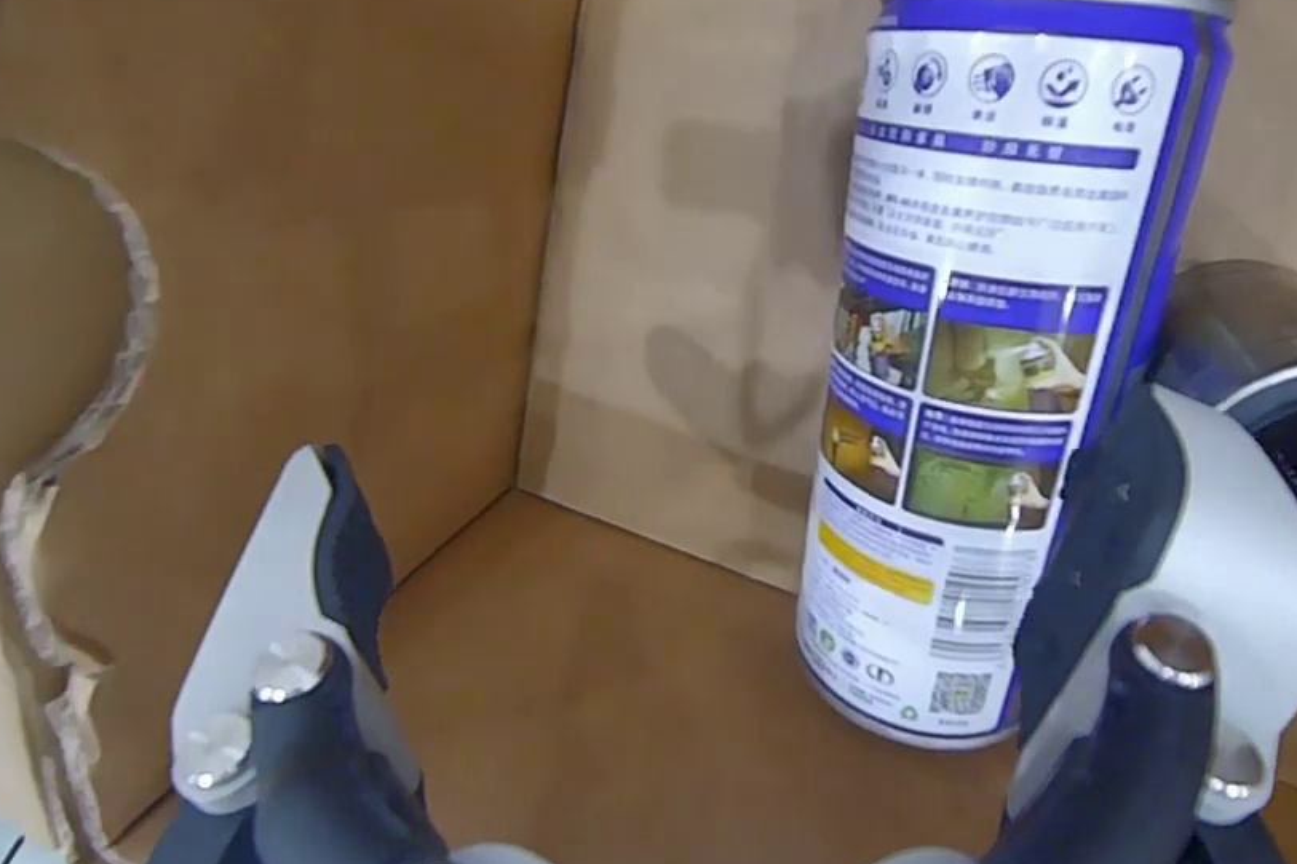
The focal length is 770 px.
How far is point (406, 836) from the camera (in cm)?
6.7
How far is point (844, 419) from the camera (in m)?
0.16
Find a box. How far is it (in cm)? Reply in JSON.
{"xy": [273, 23], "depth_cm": 10.8}
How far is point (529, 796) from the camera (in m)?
0.18
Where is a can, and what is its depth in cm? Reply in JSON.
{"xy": [1047, 75], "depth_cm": 11.4}
